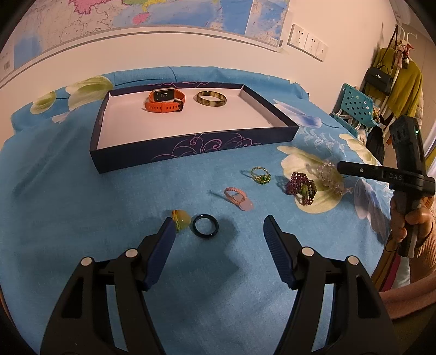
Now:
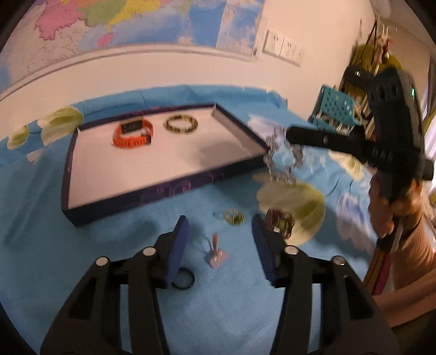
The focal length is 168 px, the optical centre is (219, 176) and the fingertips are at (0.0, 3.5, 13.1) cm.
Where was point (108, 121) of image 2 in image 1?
[139, 90]
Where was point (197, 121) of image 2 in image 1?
[225, 97]
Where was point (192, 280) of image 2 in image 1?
[216, 230]
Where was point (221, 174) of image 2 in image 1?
[249, 140]
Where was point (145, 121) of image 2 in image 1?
[177, 91]
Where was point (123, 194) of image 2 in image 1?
[157, 139]
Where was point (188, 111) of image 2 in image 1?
[217, 89]
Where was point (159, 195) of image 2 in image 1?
[190, 150]
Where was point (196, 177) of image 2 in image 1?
[227, 137]
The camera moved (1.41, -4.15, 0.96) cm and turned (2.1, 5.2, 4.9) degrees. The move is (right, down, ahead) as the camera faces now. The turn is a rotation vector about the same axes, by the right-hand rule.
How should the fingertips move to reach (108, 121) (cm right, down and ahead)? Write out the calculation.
Match in image 1: (139, 90)
Lens distortion: too large to triangulate
Depth ≈ 24.1 cm
Right of the camera ≈ -20.0 cm
Down from the camera ≈ -9.7 cm
From the fingertips = (right, down, depth) − fingertips = (-20.0, -9.7, 24.1) − (0.0, 3.5, 13.1) = (-20.0, -13.2, 11.0) cm
Between the fingers? no
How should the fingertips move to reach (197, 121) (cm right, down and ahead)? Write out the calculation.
Match in image 1: (225, 97)
Lens distortion: too large to triangulate
Depth ≈ 31.4 cm
Right of the camera ≈ -4.4 cm
Down from the camera ≈ -10.7 cm
From the fingertips = (right, down, depth) − fingertips = (-4.4, -10.7, 31.4) − (0.0, 3.5, 13.1) = (-4.4, -14.2, 18.3) cm
Between the fingers? no
